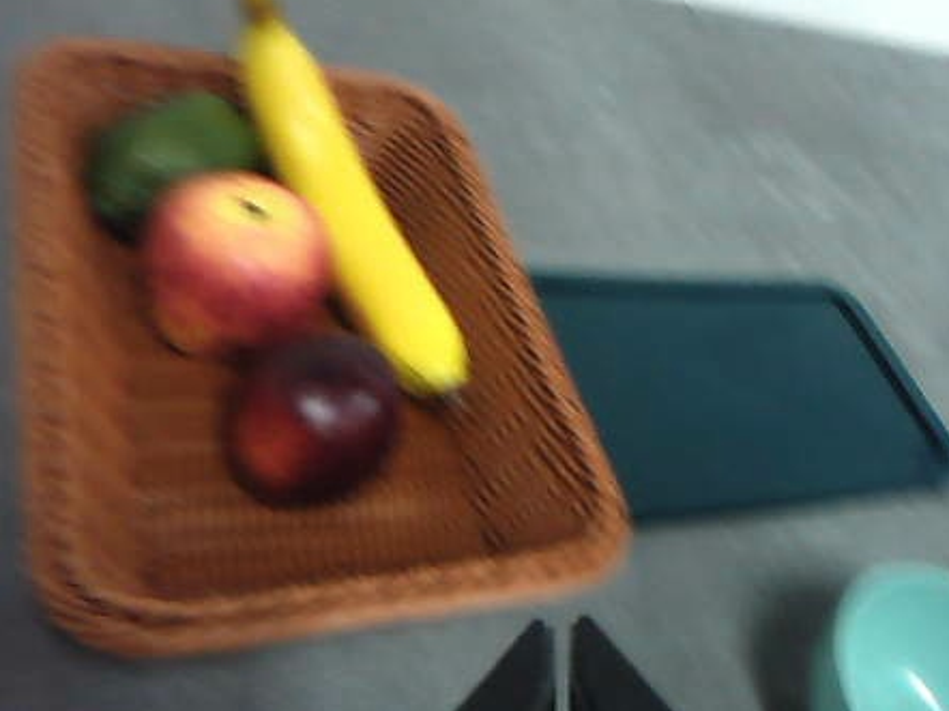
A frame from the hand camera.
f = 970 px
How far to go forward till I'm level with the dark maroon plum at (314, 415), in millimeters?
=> 210
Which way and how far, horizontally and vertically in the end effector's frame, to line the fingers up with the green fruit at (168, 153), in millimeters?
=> 161 to the left, 31 up
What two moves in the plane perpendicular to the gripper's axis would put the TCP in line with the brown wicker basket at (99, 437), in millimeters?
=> 159 to the left, 53 down
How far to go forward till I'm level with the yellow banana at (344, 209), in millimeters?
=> 323
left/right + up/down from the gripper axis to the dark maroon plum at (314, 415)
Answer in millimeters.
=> 87 to the left, 47 down
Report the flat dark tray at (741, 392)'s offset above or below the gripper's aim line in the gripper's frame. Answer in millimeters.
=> 105 down
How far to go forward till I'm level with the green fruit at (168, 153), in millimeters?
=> 303
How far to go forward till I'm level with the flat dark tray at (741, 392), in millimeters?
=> 400
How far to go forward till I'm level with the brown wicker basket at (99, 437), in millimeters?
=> 205
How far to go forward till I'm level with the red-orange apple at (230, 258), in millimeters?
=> 251
